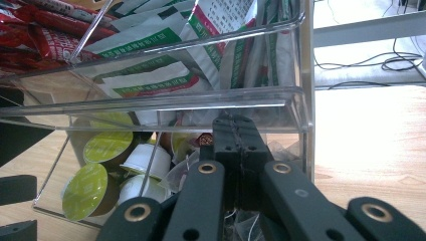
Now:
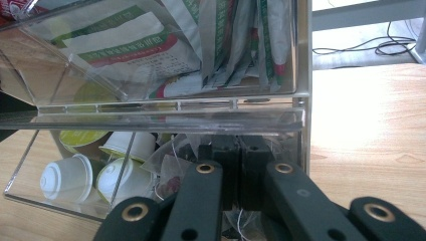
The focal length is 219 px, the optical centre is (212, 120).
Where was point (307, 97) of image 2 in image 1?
[311, 127]
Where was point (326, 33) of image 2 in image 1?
[331, 49]
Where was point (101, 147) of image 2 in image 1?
[122, 165]
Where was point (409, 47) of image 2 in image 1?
[416, 63]
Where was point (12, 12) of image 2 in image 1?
[64, 57]
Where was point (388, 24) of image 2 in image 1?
[393, 40]
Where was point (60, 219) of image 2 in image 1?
[78, 231]
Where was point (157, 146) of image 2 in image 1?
[172, 164]
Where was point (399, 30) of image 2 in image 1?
[405, 46]
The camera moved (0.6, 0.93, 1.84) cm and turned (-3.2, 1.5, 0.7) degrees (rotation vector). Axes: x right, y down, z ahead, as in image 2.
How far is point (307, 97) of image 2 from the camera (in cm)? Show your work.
Same point in image 1: (311, 127)
Lens distortion: small
With the camera's turn undone = (311, 127) rotated by (3.2, -1.5, -0.7) degrees = (304, 114)
Shift in y = 114 - 97 = 17 px
Pixels from centre = 114 - 120 = -6 px
Depth = (focal length · move down - pixels from centre · move ahead) / shift = (219 · 0.93 - (-6) · 1.84) / 17 = (203.67 - (-11.04)) / 17 = 214.71 / 17 = 12.6 cm
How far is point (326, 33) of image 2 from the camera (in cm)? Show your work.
Same point in image 1: (331, 49)
Lens distortion: small
With the camera's turn undone = (331, 49) rotated by (3.2, -1.5, -0.7) degrees = (325, 35)
Shift in y = 35 - 33 = 2 px, too small to triangulate
Depth by eye ≈ 204.7 cm
